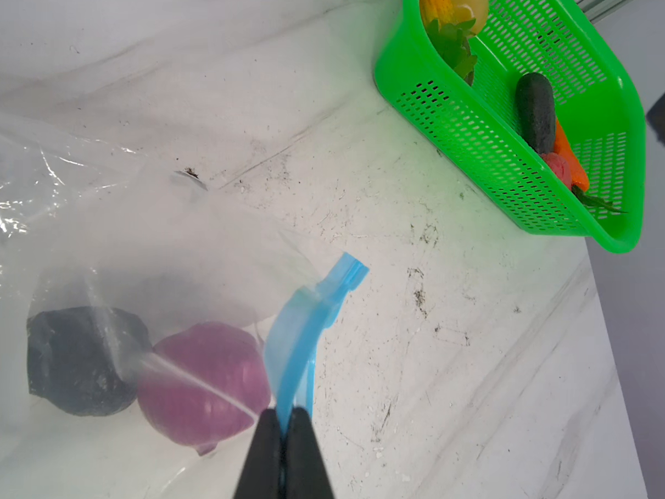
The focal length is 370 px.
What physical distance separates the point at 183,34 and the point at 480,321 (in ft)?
1.347

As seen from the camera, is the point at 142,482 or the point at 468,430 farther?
the point at 468,430

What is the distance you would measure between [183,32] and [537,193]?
0.386 metres

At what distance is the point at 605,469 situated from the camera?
528 mm

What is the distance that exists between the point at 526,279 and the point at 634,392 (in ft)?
0.935

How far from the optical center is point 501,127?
0.357 metres

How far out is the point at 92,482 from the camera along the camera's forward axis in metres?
0.226

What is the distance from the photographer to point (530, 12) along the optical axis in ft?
1.631

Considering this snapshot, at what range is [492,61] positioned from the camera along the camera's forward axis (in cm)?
54.3

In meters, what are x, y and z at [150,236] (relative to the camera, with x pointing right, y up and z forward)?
(-0.137, 0.009, 0.263)

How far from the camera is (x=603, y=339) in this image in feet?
1.903

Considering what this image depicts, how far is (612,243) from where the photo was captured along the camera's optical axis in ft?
1.420

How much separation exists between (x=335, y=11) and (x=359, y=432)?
40.0cm

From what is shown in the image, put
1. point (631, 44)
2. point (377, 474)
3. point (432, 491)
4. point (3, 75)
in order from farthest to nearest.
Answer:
point (631, 44), point (432, 491), point (377, 474), point (3, 75)

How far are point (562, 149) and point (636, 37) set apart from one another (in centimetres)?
23.7

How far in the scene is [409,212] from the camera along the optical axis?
0.412 metres

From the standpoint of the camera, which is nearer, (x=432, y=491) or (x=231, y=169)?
(x=231, y=169)

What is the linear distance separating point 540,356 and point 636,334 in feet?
0.764

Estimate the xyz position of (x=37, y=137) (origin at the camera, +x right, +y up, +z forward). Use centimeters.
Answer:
(-20.5, 7.2, 23.0)

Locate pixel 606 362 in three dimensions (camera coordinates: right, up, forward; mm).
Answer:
(368, -141, 572)

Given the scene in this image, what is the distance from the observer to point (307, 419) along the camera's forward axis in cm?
9.1

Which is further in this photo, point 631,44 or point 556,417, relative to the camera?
point 631,44

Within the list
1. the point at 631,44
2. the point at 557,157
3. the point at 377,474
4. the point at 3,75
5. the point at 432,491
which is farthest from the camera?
the point at 631,44
